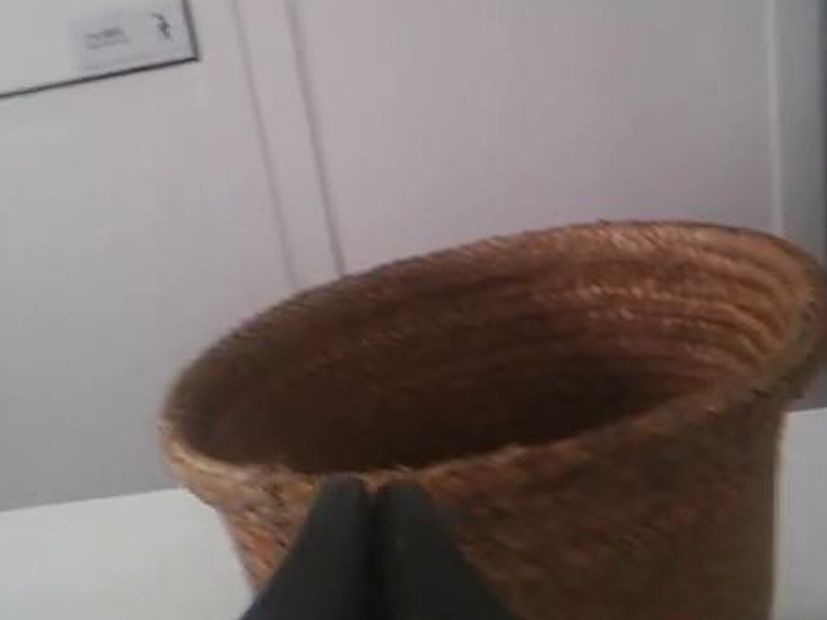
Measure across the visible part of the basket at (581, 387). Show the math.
True size ≈ 22.7 cm
Opposite edges: (167, 403), (771, 511)
Size in the image = sqrt((771 - 167)^2 + (511 - 403)^2) = 614 px
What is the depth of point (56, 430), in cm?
131.2
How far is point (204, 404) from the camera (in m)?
0.39
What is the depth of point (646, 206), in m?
1.13
